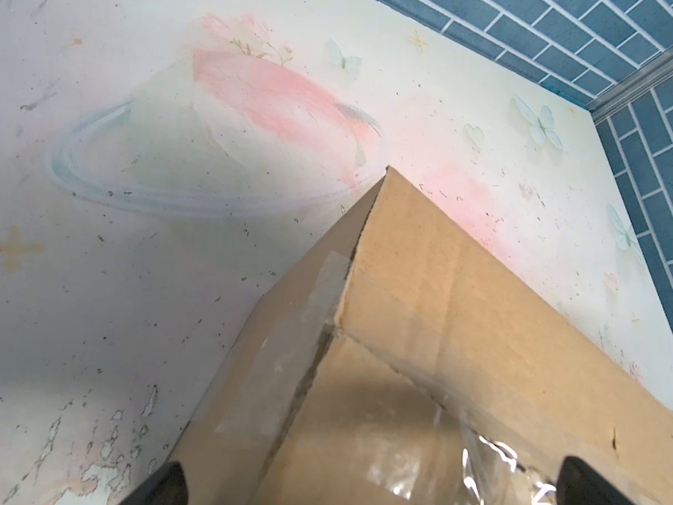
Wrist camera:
[request] Report the depth value at the spot at pixel (551, 284).
[reply] Approximately 45.8 centimetres.
[request] What is the distance between the camera and the box near (456, 356)?
[reply] Approximately 12.2 centimetres.
[request] What distance is there between the box near (456, 356) and the spot at pixel (485, 189)?
[reply] Approximately 37.8 centimetres.
[request] Is it the spot at pixel (485, 189) or the spot at pixel (9, 477) that's farther from the camera?
[reply] The spot at pixel (485, 189).
